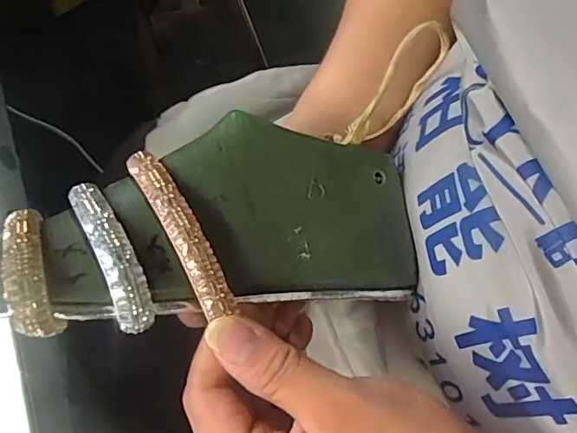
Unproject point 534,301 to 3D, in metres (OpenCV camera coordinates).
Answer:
(0.098, 0.034, 0.198)

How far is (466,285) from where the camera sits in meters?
0.227

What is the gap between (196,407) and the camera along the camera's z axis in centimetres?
18.6

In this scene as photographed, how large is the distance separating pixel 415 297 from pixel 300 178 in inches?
3.49

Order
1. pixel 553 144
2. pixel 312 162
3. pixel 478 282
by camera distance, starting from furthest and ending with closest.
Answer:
1. pixel 312 162
2. pixel 478 282
3. pixel 553 144

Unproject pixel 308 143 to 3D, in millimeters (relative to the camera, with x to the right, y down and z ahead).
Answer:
(10, -37, 252)

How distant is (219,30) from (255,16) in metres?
0.206

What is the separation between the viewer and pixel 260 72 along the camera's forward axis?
46.4 cm

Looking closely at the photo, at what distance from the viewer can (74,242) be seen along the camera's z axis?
19.5 centimetres

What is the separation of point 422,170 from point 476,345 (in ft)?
0.300

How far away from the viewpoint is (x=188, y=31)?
1.170m

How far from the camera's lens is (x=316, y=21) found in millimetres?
1410

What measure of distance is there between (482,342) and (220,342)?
0.386ft

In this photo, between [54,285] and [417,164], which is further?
[417,164]

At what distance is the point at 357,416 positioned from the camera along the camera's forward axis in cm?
16.8

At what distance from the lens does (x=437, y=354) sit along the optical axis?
251mm

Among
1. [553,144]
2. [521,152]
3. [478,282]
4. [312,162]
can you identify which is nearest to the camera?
[553,144]

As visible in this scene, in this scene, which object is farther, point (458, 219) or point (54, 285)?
point (458, 219)

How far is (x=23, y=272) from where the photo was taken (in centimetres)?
17.3

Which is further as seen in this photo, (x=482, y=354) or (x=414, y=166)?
(x=414, y=166)

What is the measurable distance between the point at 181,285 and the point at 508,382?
14.5 cm

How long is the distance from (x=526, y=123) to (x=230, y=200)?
12.2 centimetres

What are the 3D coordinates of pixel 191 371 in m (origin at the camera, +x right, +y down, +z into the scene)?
(-0.038, 0.060, 0.195)
